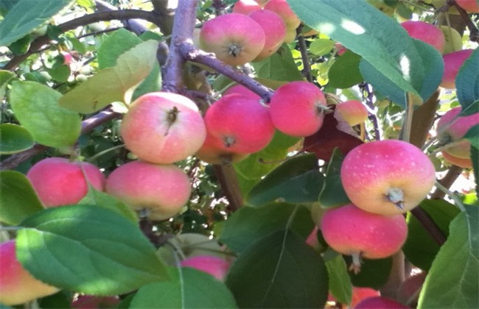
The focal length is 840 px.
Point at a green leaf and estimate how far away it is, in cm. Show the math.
Position in the image: (88, 250)
Edges: (18, 235), (165, 268)
Size in pixels = sqrt((165 - 18)^2 + (268 - 235)^2) = 151 px
Physical size ≈ 6.4 cm
Depth = focal length * physical size / size in pixels = 840 * 6.4 / 151 = 35.6 cm
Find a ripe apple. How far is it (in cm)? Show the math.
Position in the image: (387, 176)
Edges: (340, 176), (435, 176)
Size in pixels = 435 - 340 = 95 px
Physical size ≈ 4.3 cm
Depth = focal length * physical size / size in pixels = 840 * 4.3 / 95 = 38.0 cm
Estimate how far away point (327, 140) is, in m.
0.45
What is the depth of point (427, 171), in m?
0.39
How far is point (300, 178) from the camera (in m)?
0.46
